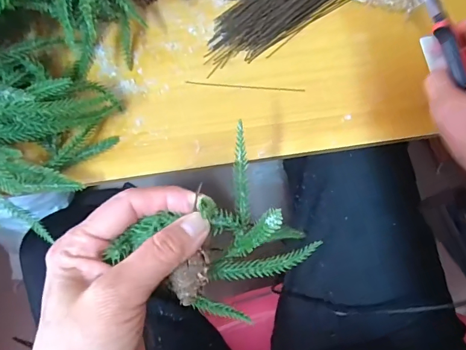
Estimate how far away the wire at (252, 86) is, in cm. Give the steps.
Edges: (184, 82), (305, 91)
Physical span ≈ 10.2 cm
Span in pixels = sqrt((305 - 184)^2 + (91 - 82)^2) = 121 px
Focal length ≈ 390 px
Distance from the camera = focal length * physical span / span in pixels = 390 * 10.2 / 121 = 32.9 cm
